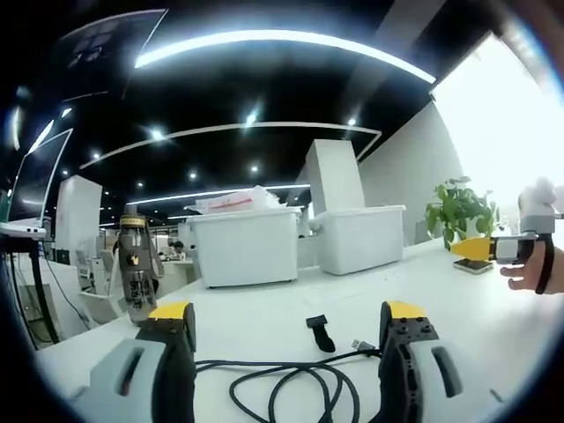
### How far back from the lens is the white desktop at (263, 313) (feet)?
1.2ft

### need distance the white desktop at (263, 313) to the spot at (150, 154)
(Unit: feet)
13.3ft

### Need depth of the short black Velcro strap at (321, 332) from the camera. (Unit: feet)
0.8ft

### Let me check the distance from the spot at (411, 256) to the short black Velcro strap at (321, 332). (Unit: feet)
2.3ft

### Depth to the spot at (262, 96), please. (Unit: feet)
7.4ft

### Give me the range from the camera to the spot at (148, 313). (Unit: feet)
0.8ft

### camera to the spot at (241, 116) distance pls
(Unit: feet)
8.6ft

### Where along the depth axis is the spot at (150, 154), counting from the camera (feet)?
9.5ft

